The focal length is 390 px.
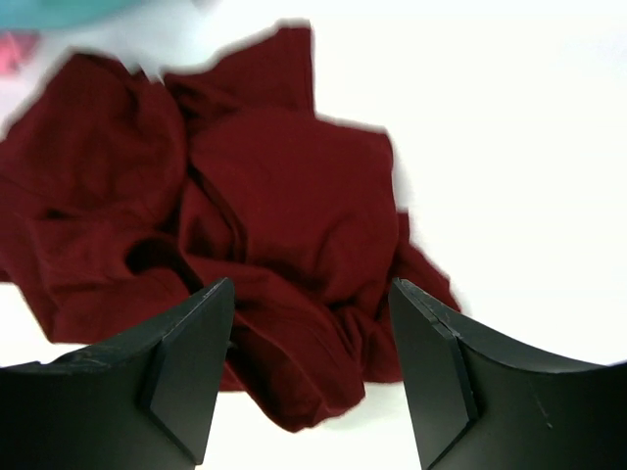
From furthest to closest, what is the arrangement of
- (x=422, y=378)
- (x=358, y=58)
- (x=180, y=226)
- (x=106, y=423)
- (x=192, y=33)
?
(x=192, y=33)
(x=358, y=58)
(x=180, y=226)
(x=422, y=378)
(x=106, y=423)

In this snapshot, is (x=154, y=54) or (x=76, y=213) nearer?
(x=76, y=213)

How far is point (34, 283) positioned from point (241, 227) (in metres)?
0.160

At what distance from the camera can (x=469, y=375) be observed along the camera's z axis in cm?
7.3

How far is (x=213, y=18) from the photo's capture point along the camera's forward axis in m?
0.331

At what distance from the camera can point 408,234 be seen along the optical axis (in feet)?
0.915

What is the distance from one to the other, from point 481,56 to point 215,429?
1.157 feet

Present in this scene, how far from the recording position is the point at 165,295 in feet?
0.920

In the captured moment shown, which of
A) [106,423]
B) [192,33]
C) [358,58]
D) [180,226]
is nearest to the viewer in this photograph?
[106,423]

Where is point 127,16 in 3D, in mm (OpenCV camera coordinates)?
(-166, -198, 348)

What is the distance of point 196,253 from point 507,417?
0.226m

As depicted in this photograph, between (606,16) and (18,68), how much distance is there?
0.498m

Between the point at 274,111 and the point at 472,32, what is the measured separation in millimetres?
161

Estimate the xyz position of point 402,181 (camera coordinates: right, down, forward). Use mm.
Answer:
(69, -39, 291)

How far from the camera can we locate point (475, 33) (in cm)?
28.8

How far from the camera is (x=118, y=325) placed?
28.6 centimetres

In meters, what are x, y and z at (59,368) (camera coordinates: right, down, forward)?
(-0.040, 0.022, 0.061)

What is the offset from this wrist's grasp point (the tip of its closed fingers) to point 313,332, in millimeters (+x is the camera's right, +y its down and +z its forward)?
(2, 38, 79)

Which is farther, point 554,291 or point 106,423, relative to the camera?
point 554,291

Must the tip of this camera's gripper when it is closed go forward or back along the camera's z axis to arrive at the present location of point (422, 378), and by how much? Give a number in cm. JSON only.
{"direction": "back", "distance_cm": 4.4}

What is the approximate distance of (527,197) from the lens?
273 mm

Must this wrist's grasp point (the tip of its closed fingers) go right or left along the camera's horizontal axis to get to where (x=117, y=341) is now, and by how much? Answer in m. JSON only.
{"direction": "left", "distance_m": 0.044}

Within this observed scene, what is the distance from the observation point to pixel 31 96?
0.360 metres

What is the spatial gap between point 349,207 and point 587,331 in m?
0.184

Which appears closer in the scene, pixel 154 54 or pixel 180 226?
pixel 180 226

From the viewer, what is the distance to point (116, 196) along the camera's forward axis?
283mm

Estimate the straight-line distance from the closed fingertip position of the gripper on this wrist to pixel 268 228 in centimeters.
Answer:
11.0
